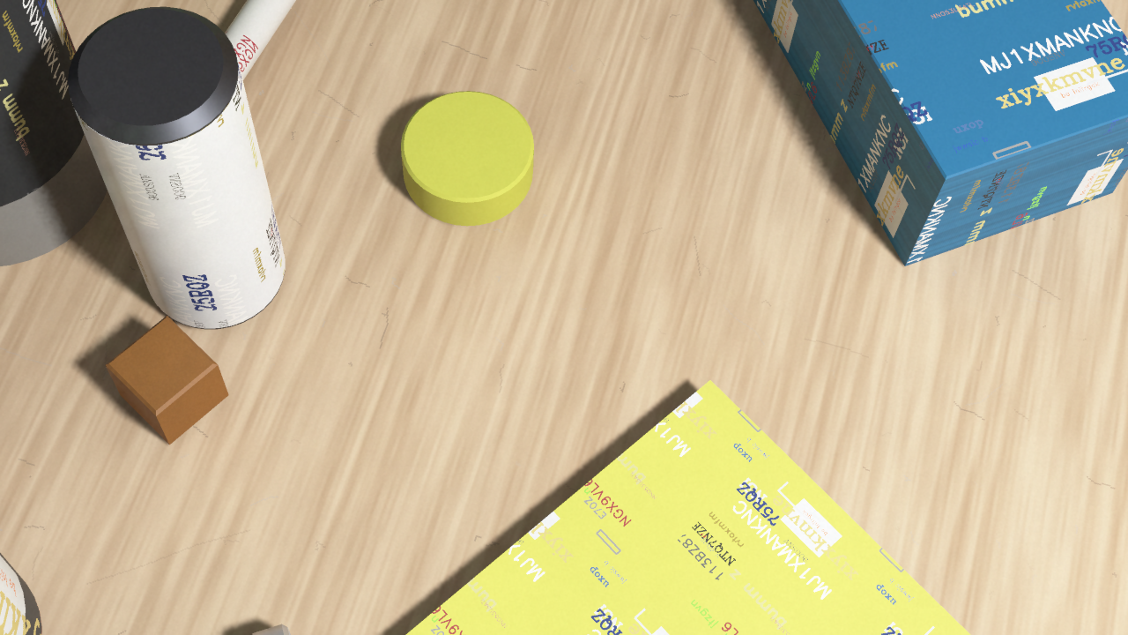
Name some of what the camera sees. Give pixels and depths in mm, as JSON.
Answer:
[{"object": "can", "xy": [181, 162], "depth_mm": 500}]

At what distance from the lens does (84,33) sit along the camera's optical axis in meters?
0.665

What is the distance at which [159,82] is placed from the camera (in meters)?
0.494

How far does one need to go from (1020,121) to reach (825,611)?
0.193 meters

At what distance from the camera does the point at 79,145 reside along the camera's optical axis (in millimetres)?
593

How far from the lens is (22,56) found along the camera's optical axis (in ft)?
1.745

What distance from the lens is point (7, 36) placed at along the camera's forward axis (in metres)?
0.519

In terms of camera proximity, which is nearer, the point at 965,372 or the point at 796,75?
the point at 965,372

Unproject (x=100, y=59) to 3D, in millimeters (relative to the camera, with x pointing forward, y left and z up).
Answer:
(497, 145, 81)

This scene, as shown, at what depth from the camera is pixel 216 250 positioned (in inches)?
21.70

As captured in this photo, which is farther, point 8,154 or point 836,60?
point 836,60

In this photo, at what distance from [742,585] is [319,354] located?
18.1cm

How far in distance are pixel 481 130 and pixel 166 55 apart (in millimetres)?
158

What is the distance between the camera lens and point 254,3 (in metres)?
0.655

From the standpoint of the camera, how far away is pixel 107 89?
49.2 centimetres

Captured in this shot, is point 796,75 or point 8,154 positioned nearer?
point 8,154

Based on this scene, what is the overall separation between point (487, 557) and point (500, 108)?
0.181 m

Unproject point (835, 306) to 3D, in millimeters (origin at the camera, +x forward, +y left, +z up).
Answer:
(619, -106, 4)
